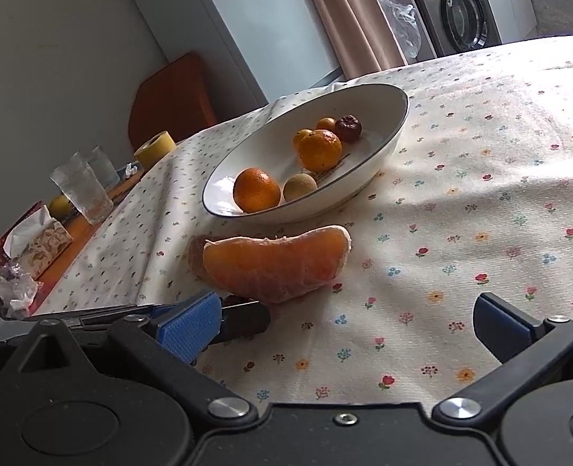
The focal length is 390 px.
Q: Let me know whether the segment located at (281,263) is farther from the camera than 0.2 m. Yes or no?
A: yes
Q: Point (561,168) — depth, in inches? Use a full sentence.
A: From the viewpoint of this photo, point (561,168) is 8.0 in away.
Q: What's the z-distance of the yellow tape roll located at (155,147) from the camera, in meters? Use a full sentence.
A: The yellow tape roll located at (155,147) sits 0.700 m from the camera.
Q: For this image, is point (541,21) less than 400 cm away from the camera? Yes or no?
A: yes
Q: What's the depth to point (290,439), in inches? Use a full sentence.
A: In this image, the depth of point (290,439) is roughly 2.1 in.
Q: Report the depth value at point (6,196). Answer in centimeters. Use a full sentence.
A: In camera coordinates, point (6,196) has a depth of 119.3 cm.
